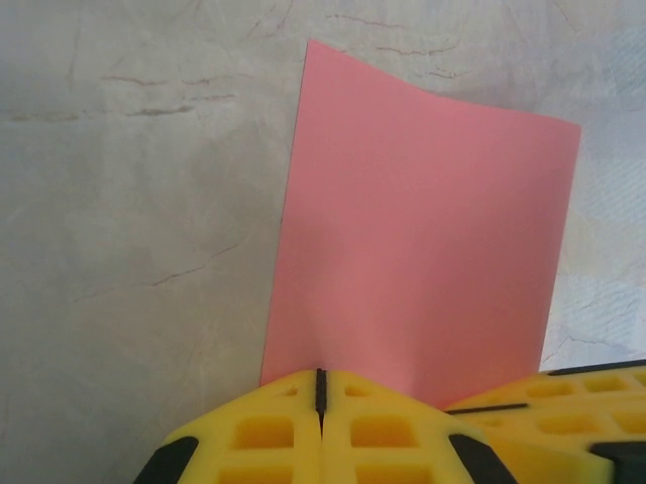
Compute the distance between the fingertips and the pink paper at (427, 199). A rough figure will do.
approx 6 cm
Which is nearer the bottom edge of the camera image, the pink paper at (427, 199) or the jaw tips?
the jaw tips
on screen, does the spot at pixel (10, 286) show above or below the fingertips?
above
